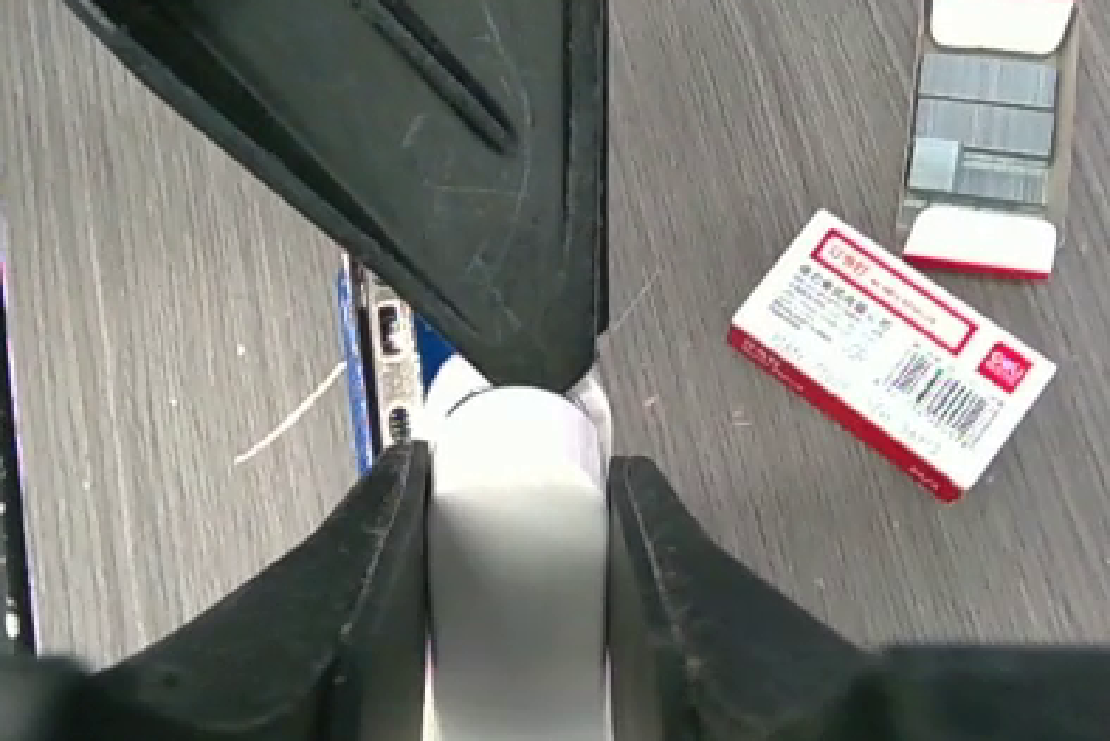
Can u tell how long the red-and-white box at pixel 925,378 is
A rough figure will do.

7 centimeters.

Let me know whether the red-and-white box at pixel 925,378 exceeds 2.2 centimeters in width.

Yes.

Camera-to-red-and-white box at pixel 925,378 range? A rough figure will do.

26 centimeters.

